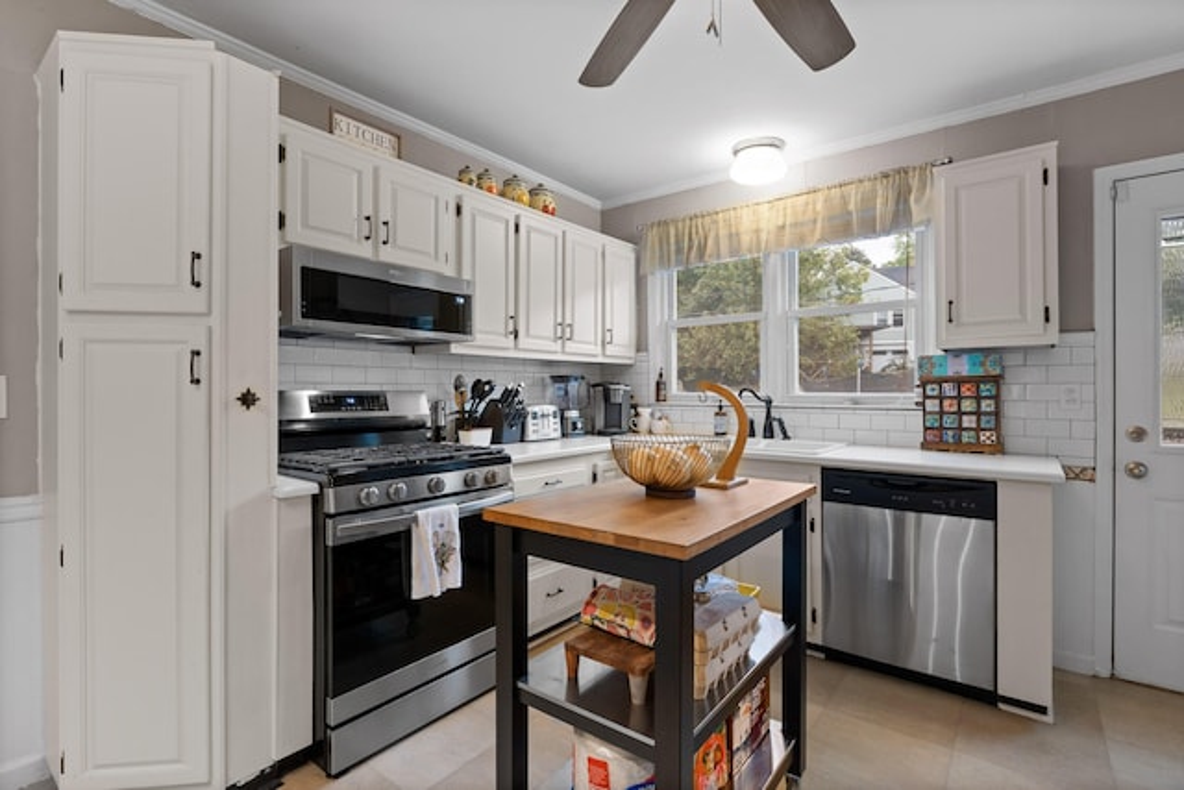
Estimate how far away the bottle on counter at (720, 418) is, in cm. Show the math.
Edge pixels: (719, 400), (719, 436)
Physical size ≈ 21.5 cm
Apparent size = 436 − 400 = 36 px
Focal length ≈ 580 px
Distance = focal length × physical size ÷ apparent size = 580 × 21.5 ÷ 36 = 346.4 cm
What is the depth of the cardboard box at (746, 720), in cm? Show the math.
Edge pixels: (767, 676), (732, 775)
Physical size ≈ 28.3 cm
Apparent size = √((767 − 732)² + (775 − 676)²) = 105 px
Distance = focal length × physical size ÷ apparent size = 580 × 28.3 ÷ 105 = 156.3 cm
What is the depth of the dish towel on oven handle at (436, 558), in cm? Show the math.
Edge pixels: (436, 506), (436, 597)
Physical size ≈ 33.1 cm
Apparent size = 597 − 506 = 91 px
Distance = focal length × physical size ÷ apparent size = 580 × 33.1 ÷ 91 = 211.0 cm
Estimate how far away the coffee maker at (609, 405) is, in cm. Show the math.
Edge pixels: (610, 381), (610, 435)
Physical size ≈ 35.9 cm
Apparent size = 435 − 381 = 54 px
Distance = focal length × physical size ÷ apparent size = 580 × 35.9 ÷ 54 = 385.6 cm
